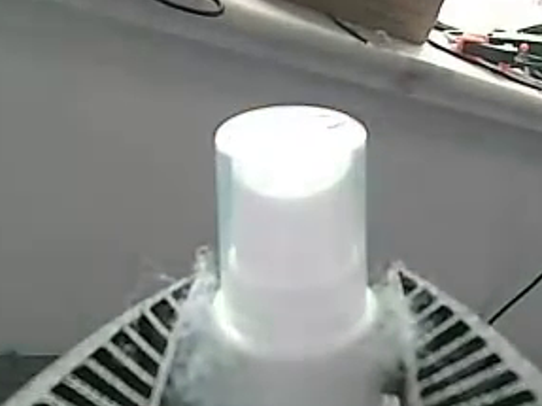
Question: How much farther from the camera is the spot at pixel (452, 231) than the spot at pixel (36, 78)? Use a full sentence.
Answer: Measured from the camera, the spot at pixel (452, 231) sits behind the spot at pixel (36, 78) by 221 mm.

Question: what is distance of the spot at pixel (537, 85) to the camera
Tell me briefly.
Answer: The spot at pixel (537, 85) sits 716 mm from the camera.

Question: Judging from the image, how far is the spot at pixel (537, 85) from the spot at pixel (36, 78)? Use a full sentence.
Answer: The distance from the spot at pixel (537, 85) to the spot at pixel (36, 78) is 419 mm.

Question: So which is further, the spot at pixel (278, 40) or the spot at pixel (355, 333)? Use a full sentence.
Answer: Comparing how far the spot at pixel (278, 40) and the spot at pixel (355, 333) are from the camera, the farther is the spot at pixel (278, 40).

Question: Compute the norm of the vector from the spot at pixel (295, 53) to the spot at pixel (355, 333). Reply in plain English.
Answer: Straight-line distance, the spot at pixel (295, 53) to the spot at pixel (355, 333): 488 mm.

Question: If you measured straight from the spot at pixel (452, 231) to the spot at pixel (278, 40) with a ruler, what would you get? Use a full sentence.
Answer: The Euclidean distance from the spot at pixel (452, 231) to the spot at pixel (278, 40) measures 262 mm.

